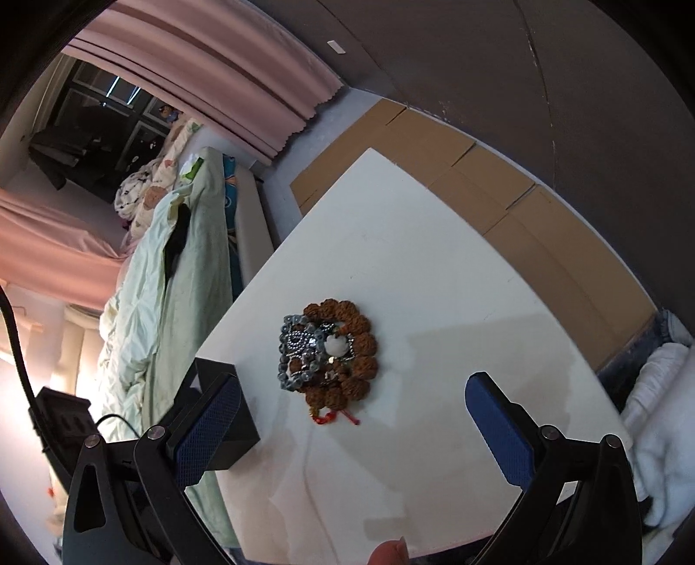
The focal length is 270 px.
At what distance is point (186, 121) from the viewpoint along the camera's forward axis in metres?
1.56

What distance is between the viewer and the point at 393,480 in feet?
0.53

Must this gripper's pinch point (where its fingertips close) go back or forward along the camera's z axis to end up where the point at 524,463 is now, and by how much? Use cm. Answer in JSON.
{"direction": "back", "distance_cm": 7.3}

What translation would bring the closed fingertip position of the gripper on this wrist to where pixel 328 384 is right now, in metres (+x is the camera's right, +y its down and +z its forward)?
(-0.020, 0.032, 0.080)

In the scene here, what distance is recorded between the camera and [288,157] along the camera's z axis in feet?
4.67

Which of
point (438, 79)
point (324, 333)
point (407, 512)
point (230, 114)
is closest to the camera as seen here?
point (407, 512)

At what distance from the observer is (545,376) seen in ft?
0.40

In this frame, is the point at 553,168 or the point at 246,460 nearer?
the point at 246,460

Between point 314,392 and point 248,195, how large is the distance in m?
1.21

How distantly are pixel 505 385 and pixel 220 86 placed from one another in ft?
5.39

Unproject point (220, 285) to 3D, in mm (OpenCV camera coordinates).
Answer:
(-329, -35, 617)

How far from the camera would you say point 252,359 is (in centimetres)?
30.7

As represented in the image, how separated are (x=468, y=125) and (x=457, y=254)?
758 millimetres

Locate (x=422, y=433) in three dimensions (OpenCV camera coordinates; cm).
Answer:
(4.9, 9.2, 16.3)

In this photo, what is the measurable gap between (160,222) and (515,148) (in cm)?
109.4

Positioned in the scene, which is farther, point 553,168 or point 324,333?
point 553,168

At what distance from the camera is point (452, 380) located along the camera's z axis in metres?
0.16

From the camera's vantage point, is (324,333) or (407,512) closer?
(407,512)

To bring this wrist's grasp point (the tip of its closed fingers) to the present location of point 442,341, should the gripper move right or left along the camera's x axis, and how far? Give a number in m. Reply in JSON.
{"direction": "right", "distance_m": 0.061}

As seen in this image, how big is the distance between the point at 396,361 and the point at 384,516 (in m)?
0.13

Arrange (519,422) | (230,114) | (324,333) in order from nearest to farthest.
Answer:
(519,422) < (324,333) < (230,114)

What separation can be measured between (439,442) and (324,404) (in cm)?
9.3

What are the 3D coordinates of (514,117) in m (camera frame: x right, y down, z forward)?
(0.375, -0.416, 0.419)

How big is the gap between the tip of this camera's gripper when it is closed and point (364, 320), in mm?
84

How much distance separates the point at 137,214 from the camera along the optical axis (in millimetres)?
1384

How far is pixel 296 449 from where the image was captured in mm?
227

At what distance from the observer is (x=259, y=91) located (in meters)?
1.06
